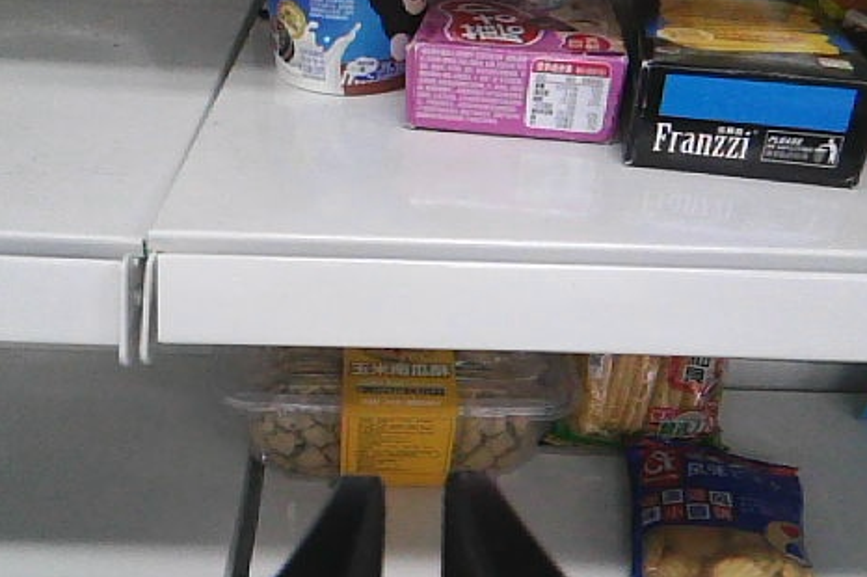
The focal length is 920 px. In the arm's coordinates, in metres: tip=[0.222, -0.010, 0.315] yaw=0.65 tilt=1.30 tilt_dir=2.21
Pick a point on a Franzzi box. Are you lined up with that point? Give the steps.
Franzzi box: pixel (745, 93)
Where the gripper would land, going straight down: (414, 544)
Offset right in the picture: about 0.122 m
Offset up in the picture: about 0.234 m
Picture right, in the arm's axes = (cos(yaw), sin(yaw)) = (cos(0.65), sin(0.65)) = (0.796, 0.605)
Picture up, in the arm's axes = (-sin(yaw), cos(yaw)) = (-0.605, 0.796)
Move = offset right * picture right + offset up * picture up = 0.122 * (0.796, 0.605) + 0.234 * (-0.605, 0.796) = (-0.044, 0.260) m
Target = tip + move = (0.222, -0.010) + (-0.044, 0.260) = (0.178, 0.250) m
Length of the move = sqrt((-0.044)^2 + 0.260^2) = 0.264 m
Lined up (within 0.02 m)? 0.264 >= 0.02, so no
